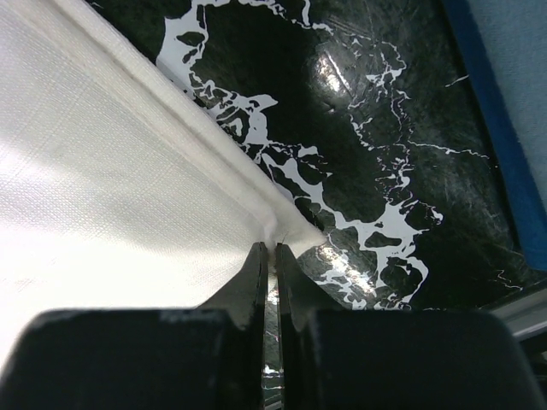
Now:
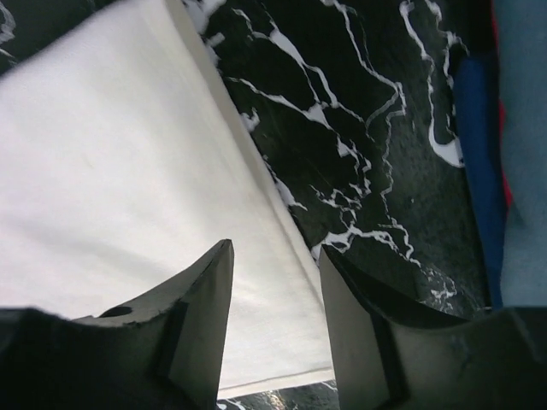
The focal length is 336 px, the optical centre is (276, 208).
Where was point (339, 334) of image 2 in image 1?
on the gripper
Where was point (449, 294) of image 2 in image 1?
[395, 73]
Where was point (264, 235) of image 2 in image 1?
[73, 62]
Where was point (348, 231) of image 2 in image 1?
[192, 5]
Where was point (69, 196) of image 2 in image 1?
out of view
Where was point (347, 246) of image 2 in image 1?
[204, 35]
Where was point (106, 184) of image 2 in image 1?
out of view
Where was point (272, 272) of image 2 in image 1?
[123, 128]
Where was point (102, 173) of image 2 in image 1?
out of view
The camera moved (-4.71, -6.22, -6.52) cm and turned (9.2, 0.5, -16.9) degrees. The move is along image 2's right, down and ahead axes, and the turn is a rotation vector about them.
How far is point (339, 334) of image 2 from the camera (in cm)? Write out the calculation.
Match in image 1: it moves with the camera, so can't triangulate
Depth ≈ 10.1 cm
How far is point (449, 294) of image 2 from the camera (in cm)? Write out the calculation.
Match in image 1: (395, 73)
Lens distortion: small
With the camera's turn undone = (395, 73) rotated by (-9.2, -0.5, 16.9) degrees = (412, 169)
Parallax in y = 169 - 294 = -125 px
Pixels from centre = 169 - 208 = -39 px
Depth = (focal length * move down - pixels from centre * move ahead) / parallax = (336 * (-6.22) - (-39) * (-6.52)) / (-125) = (-2089.92 - 254.28) / (-125) = -2344.2 / (-125) = 18.8 cm
